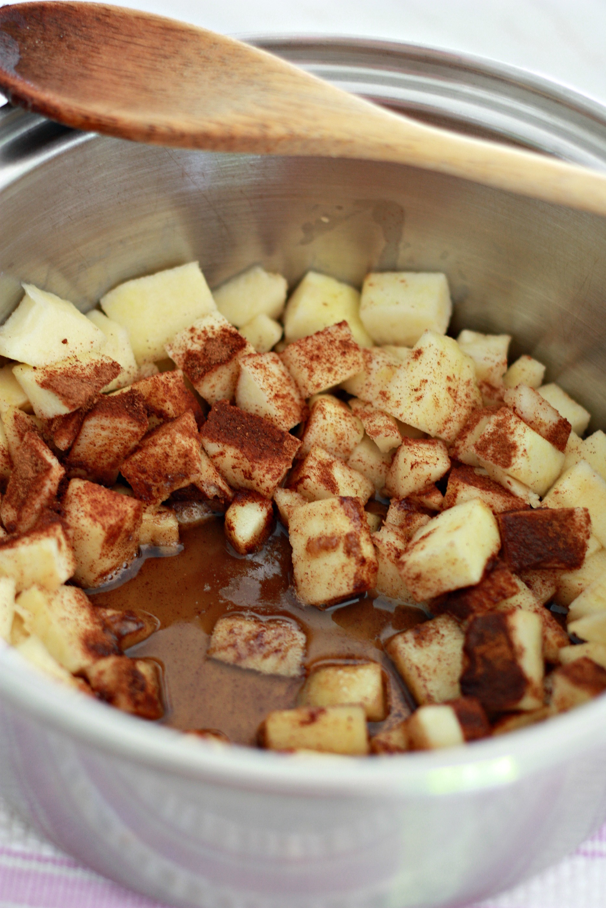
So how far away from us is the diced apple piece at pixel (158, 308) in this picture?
287 mm
